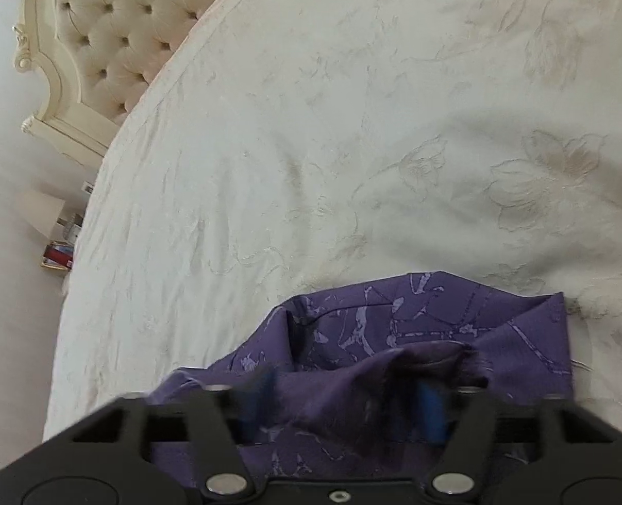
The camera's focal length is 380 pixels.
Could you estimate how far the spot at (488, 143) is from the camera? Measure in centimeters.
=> Maybe 19.7 centimeters.
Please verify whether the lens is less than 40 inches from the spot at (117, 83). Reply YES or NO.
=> NO
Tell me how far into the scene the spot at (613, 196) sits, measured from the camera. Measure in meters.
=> 0.131 meters.
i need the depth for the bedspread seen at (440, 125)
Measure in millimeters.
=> It's about 230 millimeters away.
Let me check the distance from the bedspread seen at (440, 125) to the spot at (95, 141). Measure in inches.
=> Roughly 63.4 inches in a straight line.
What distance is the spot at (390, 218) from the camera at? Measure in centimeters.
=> 23.3 centimeters from the camera.
